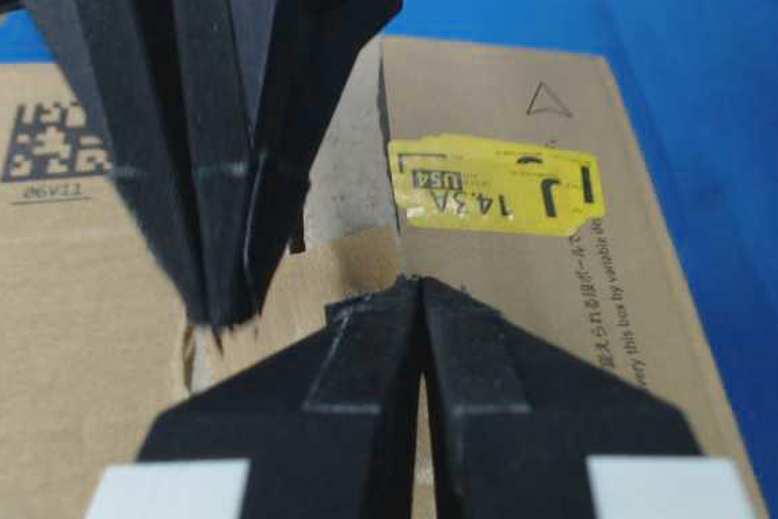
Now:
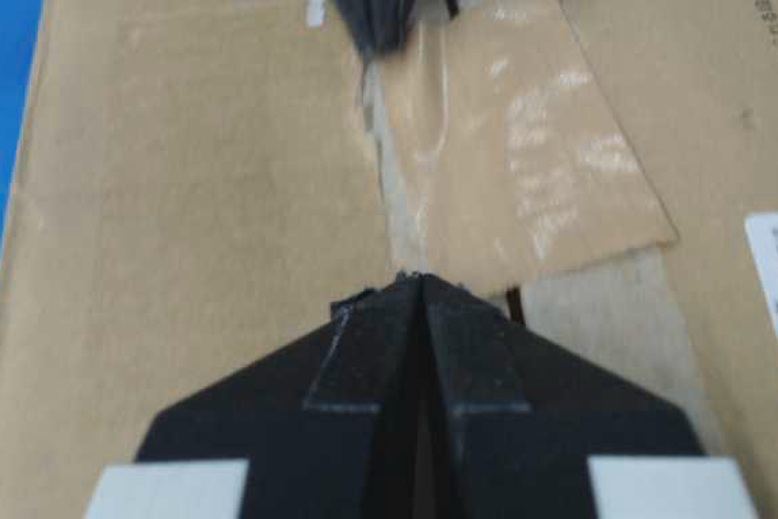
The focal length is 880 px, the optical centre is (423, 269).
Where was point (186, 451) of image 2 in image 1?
on the gripper
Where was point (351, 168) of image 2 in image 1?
hidden
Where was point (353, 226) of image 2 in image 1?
hidden
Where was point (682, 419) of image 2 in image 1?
on the gripper
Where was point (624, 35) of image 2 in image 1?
hidden
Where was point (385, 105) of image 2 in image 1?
[210, 360]
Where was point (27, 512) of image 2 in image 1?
out of view
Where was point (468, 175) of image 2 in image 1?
hidden
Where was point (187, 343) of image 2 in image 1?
out of view
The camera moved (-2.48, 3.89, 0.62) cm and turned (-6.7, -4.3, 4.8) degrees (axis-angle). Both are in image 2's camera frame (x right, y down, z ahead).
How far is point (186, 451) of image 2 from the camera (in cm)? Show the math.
In image 1: it moves with the camera, so can't triangulate
Depth by eye: about 8.8 cm
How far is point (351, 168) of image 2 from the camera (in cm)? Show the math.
In image 1: hidden, so can't triangulate
Depth by eye: about 19.9 cm
